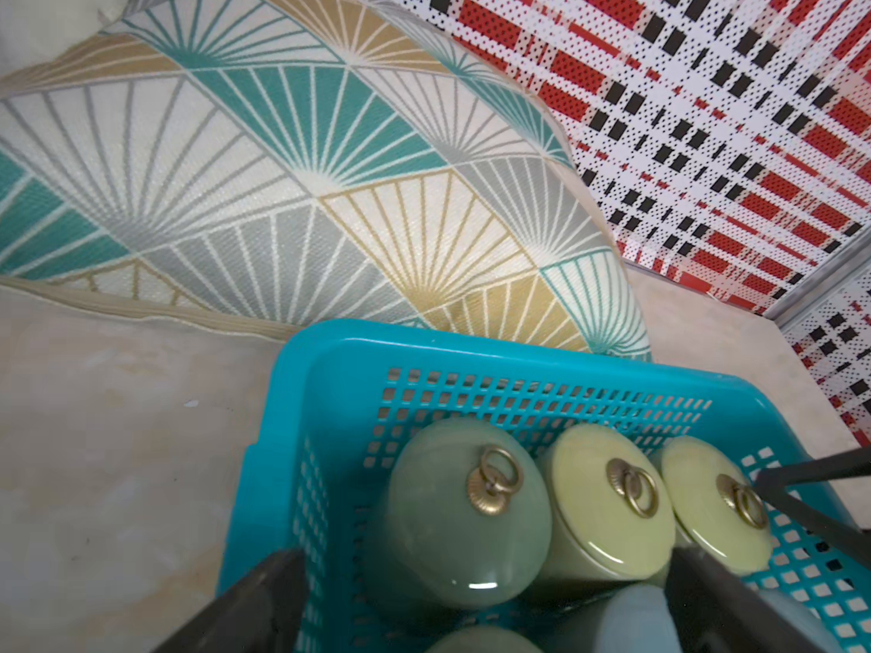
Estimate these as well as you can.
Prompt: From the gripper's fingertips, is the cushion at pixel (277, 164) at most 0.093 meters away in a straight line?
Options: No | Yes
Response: No

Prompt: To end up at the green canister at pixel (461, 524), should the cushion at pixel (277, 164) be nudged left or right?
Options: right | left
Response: right

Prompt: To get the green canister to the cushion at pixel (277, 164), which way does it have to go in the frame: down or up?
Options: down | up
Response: up

